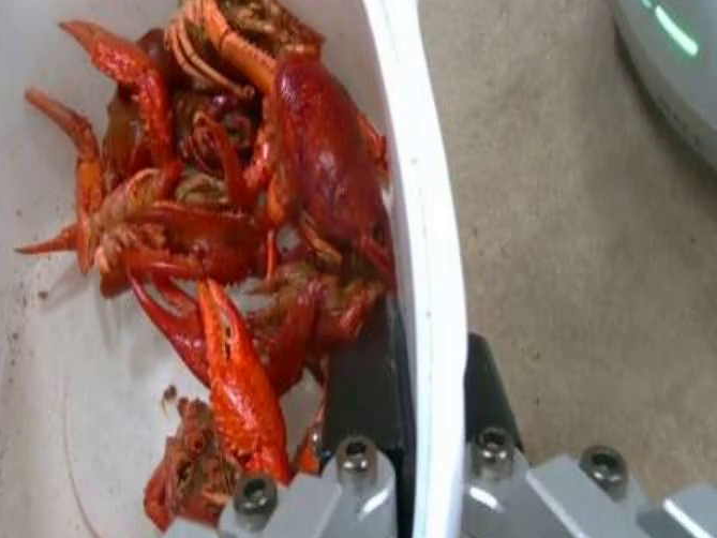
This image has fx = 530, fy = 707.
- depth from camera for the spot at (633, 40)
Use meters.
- Maybe 0.640 meters.
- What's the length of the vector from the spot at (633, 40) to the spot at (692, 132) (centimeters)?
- Around 10.8 centimeters.
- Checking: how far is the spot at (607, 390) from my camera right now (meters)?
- About 0.665 meters.
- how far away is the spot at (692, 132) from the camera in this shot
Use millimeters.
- 610 millimeters.
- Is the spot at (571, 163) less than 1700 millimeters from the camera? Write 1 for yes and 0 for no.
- 1
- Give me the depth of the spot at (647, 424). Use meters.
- Maybe 0.639 meters.
